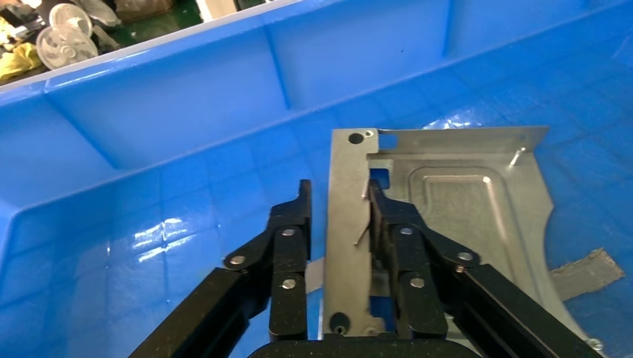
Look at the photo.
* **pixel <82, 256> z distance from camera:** 0.273 meters
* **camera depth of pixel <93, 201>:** 0.307 meters
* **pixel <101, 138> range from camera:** 0.283 meters
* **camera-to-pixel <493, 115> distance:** 0.301 meters
